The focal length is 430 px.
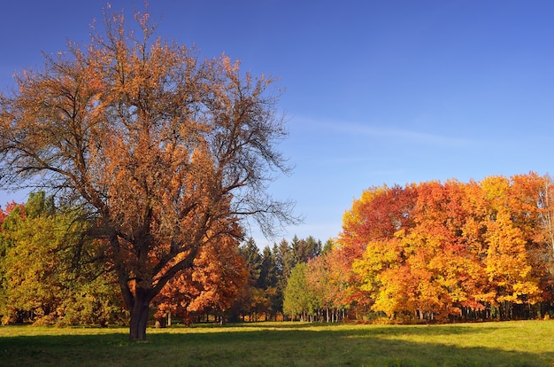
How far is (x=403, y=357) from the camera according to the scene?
48.4 feet

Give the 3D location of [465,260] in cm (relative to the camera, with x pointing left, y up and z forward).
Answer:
(-1899, -770, 4297)

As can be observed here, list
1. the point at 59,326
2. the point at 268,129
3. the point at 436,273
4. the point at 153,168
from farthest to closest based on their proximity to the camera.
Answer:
1. the point at 436,273
2. the point at 59,326
3. the point at 268,129
4. the point at 153,168

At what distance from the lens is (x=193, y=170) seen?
2020 centimetres

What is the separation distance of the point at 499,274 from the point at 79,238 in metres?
39.1

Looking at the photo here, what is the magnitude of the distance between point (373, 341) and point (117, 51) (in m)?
19.7

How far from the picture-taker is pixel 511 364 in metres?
13.0

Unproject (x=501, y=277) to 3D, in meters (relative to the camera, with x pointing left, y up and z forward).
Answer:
(-22.90, -9.62, 43.62)

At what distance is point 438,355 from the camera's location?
50.8 feet

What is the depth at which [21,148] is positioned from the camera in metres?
19.7

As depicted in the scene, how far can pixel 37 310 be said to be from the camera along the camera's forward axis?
38.1 meters

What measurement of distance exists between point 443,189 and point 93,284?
3791 cm

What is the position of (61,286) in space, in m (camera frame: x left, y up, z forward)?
(19.11, -9.14, 37.91)

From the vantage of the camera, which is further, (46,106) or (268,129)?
(268,129)

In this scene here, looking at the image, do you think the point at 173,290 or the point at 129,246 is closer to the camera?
the point at 129,246

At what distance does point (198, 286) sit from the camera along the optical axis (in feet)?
139

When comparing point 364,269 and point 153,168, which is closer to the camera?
point 153,168

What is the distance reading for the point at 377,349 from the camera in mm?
17500

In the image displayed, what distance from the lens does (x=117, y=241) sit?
68.9 feet

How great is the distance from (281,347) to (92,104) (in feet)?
49.7

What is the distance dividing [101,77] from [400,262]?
36.1m

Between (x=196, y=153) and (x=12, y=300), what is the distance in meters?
28.4

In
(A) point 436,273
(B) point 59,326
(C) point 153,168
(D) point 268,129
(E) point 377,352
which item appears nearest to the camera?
(E) point 377,352
